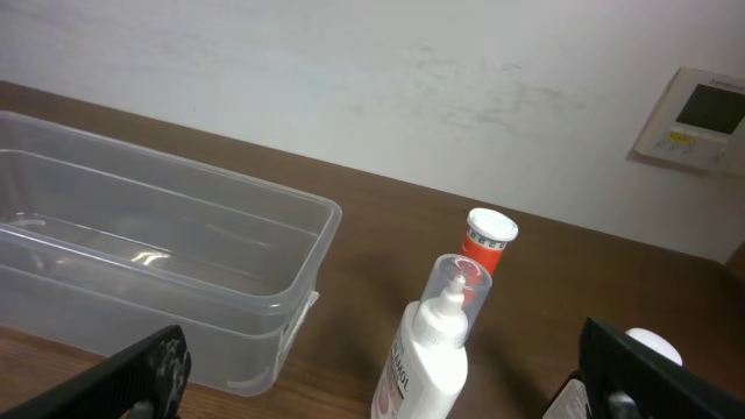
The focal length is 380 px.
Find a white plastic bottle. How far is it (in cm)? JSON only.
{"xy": [425, 371], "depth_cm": 19.2}
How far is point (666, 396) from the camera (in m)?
0.07
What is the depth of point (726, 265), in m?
0.62
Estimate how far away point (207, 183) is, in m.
0.32
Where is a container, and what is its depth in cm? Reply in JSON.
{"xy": [154, 240], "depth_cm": 35.5}
